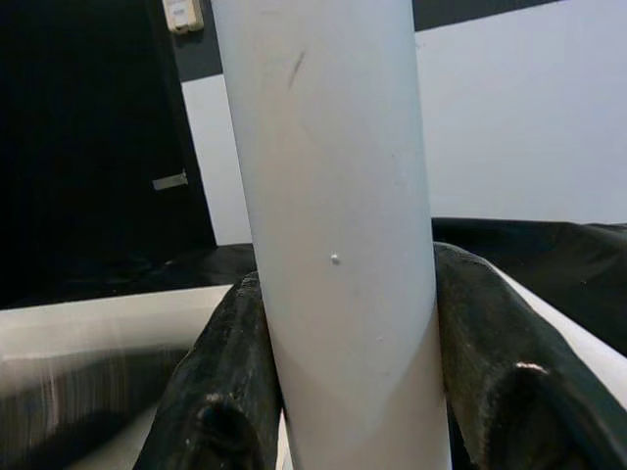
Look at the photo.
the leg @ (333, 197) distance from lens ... 6.3 centimetres
